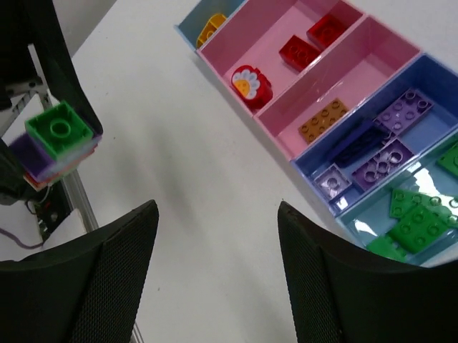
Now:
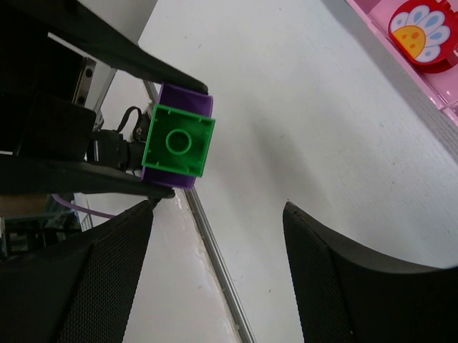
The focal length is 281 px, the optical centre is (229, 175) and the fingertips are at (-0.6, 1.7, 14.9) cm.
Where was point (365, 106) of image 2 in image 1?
[224, 131]
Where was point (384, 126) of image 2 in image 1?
[236, 142]
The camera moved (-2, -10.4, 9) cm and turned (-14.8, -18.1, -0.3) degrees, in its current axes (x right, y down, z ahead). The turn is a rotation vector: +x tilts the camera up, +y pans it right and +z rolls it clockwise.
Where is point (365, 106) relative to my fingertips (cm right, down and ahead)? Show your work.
Match in image 1: (224, 131)
Lens distortion: small
Without the rotation = (224, 131) rotated by (14.8, 18.1, 0.3) degrees = (320, 47)
Shift in y = 47 - 106 = -59 px
Pixels from centre = 47 - 175 = -128 px
Depth = (focal length * move down - pixels from centre * move ahead) / shift = (281 * (-10.4) - (-128) * 9) / (-59) = (-2922.4 - (-1152)) / (-59) = -1770.4 / (-59) = 30.0 cm
Right of the camera ~ 14.7 cm
Down from the camera ~ -7.4 cm
Offset = (right, down, depth) - fingertips = (14.7, -7.4, 30.0) - (-0.6, 1.7, 14.9) = (15.3, -9.1, 15.1) cm
Would closing now pinch that exact spot? no
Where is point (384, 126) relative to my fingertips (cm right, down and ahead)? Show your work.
Match in image 1: (236, 142)
Lens distortion: small
Without the rotation = (236, 142) rotated by (14.8, 18.1, 0.3) degrees = (333, 59)
Shift in y = 59 - 126 = -67 px
Pixels from centre = 59 - 175 = -116 px
Depth = (focal length * move down - pixels from centre * move ahead) / shift = (281 * (-10.4) - (-116) * 9) / (-67) = (-2922.4 - (-1044)) / (-67) = -1878.4 / (-67) = 28.0 cm
Right of the camera ~ 15.6 cm
Down from the camera ~ -5.0 cm
Offset = (right, down, depth) - fingertips = (15.6, -5.0, 28.0) - (-0.6, 1.7, 14.9) = (16.2, -6.7, 13.1) cm
Would closing now pinch that exact spot? no
